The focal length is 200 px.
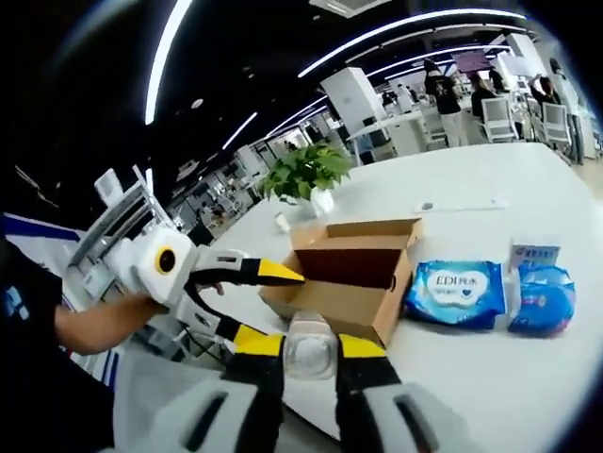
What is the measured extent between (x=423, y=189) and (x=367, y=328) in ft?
1.857

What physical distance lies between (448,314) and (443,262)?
0.360 feet

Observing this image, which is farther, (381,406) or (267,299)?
(267,299)

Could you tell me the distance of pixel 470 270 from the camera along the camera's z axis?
0.254 m

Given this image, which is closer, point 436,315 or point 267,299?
point 436,315

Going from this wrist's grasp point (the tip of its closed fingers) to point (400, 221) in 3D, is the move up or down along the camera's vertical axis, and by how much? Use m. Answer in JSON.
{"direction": "up", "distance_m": 0.109}

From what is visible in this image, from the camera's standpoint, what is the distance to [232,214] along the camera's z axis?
18.705 ft

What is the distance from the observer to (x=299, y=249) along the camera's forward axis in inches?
19.66

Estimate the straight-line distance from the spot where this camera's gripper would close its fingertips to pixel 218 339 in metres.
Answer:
0.116

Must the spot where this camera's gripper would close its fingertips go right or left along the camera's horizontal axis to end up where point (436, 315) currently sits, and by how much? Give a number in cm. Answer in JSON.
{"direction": "right", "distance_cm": 18.0}

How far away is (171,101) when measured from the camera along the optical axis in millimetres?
1837

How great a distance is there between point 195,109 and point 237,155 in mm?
3265

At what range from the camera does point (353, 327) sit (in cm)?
26.1

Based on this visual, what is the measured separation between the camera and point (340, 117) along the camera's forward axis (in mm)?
4949

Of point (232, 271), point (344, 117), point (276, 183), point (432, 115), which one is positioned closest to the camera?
point (232, 271)

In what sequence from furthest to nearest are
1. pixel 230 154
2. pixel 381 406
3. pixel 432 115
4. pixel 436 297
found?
pixel 230 154
pixel 432 115
pixel 436 297
pixel 381 406

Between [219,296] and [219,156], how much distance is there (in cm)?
635.9

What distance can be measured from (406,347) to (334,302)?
0.193 m

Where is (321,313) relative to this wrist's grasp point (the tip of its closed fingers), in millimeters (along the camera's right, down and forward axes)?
(14, 97, 282)

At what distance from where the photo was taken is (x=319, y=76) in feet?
13.159

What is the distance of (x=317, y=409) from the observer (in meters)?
0.238

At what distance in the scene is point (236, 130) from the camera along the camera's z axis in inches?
193.06

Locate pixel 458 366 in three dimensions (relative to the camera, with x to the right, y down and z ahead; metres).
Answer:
(0.211, 0.175, 0.181)

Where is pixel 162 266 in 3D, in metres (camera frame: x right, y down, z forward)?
(-0.136, 0.022, 0.146)

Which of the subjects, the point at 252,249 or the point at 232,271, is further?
the point at 252,249

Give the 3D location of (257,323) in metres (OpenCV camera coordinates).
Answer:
(-0.141, 0.215, 0.492)

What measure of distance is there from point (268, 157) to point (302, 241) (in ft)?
20.448
